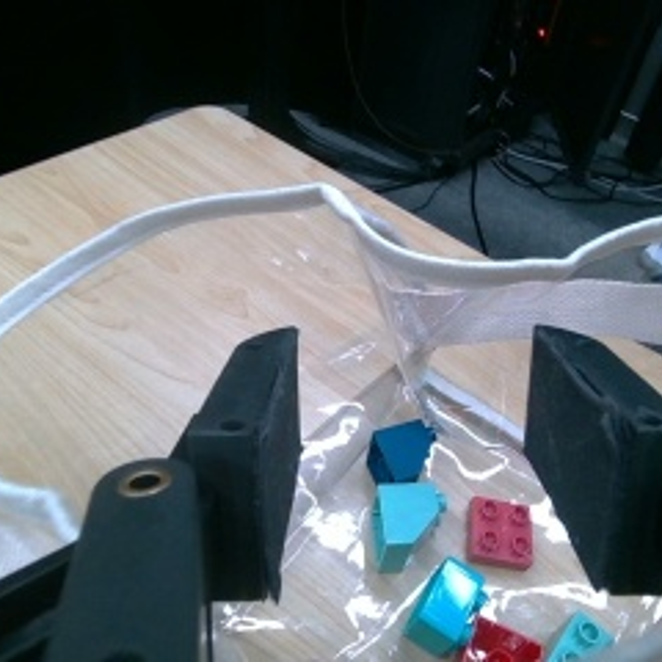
- Ignore everything else; how wide is the dark blue brick? Reply in plain English.
- About 3.0 cm, judging by the image.
